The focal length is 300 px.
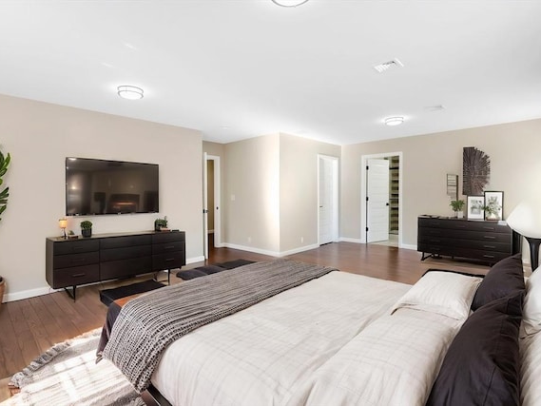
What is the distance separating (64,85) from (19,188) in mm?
1417

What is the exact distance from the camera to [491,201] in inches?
220

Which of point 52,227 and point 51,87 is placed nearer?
point 51,87

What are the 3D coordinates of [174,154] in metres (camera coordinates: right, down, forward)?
(-1.64, -0.83, 5.05)

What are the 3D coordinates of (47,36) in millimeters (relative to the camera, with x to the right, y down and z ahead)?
(-1708, -1271, 2216)

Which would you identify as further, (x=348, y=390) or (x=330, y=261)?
(x=330, y=261)

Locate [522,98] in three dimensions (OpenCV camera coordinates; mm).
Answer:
(3245, -1350, 4016)

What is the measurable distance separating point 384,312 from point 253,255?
4.40 meters

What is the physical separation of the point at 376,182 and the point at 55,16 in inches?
274

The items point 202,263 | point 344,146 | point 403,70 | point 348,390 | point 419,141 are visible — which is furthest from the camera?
point 344,146

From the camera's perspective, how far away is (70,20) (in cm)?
204

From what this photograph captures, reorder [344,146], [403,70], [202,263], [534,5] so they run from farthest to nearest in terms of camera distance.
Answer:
[344,146]
[202,263]
[403,70]
[534,5]

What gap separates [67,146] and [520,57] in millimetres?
5099

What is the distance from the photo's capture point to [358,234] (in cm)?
749

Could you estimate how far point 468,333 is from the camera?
3.57 ft

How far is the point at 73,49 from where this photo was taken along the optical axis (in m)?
2.43

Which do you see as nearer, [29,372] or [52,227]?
[29,372]

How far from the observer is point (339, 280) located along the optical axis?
247cm

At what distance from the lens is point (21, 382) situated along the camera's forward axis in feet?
6.35

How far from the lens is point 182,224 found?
5194 millimetres

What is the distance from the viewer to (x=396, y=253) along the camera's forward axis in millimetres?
6233

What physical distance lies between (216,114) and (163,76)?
1427mm

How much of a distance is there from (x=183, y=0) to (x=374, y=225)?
6741 millimetres
